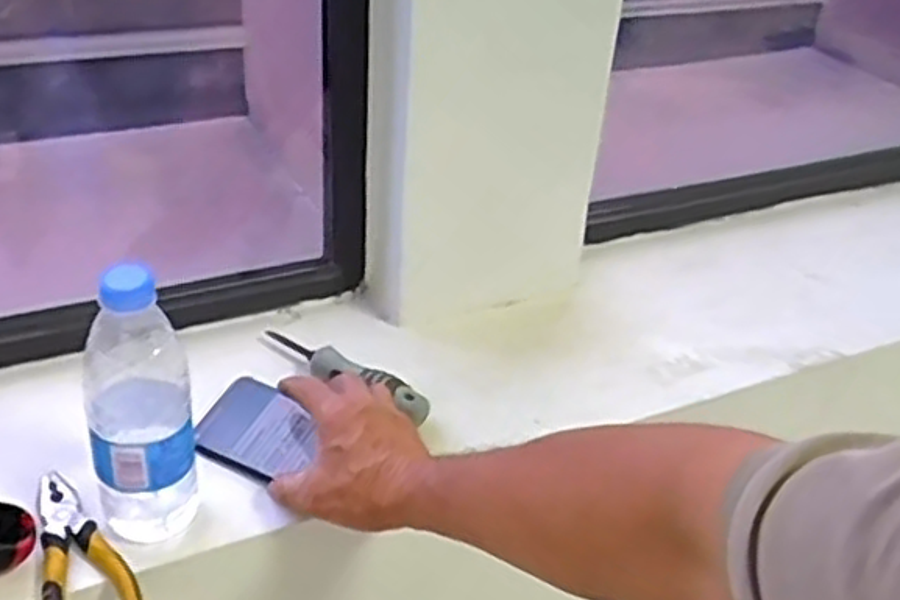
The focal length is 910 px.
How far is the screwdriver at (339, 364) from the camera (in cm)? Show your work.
Edges: (264, 332), (430, 411)
Actual size across the line of sight: about 15.6 cm
Size in pixels = sqrt((430 - 264)^2 + (411 - 332)^2) = 184 px
Distance from the camera = focal length * actual size / size in pixels = 910 * 15.6 / 184 = 77.2 cm
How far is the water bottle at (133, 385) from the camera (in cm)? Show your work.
Edges: (126, 261), (149, 543)
Actual size across the line of sight: about 18.5 cm
Size in pixels = sqrt((149 - 126)^2 + (543 - 261)^2) = 283 px
Distance from the camera = focal length * actual size / size in pixels = 910 * 18.5 / 283 = 59.5 cm
